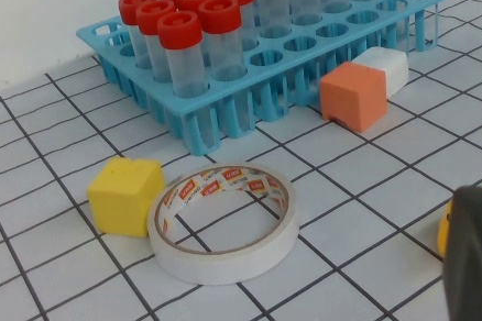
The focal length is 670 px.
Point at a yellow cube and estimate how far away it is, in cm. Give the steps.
Position in the image: (122, 191)
Endpoints: (120, 233), (129, 159)
Size in pixels = sqrt((129 - 120)**2 + (233 - 159)**2) = 75 px
Actual size ~ 4.7 cm
Depth = focal length * actual size / size in pixels = 670 * 4.7 / 75 = 42.0 cm
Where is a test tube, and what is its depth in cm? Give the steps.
Position in the image: (149, 12)
Endpoints: (155, 0), (155, 79)
Size in pixels = 79 - 0 = 79 px
Actual size ~ 6.0 cm
Depth = focal length * actual size / size in pixels = 670 * 6.0 / 79 = 50.9 cm
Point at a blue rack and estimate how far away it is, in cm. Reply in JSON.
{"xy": [398, 18], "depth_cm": 54.7}
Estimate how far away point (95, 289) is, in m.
0.39
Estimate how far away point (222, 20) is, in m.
0.46
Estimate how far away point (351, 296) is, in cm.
35.7
